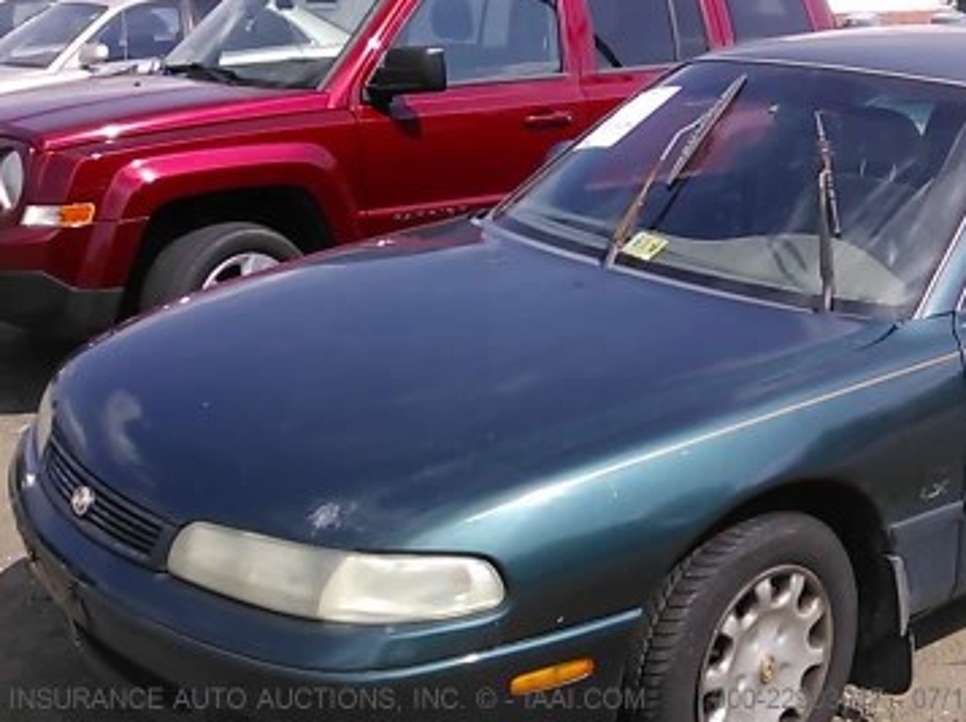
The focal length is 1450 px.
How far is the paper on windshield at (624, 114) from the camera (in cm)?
440.6
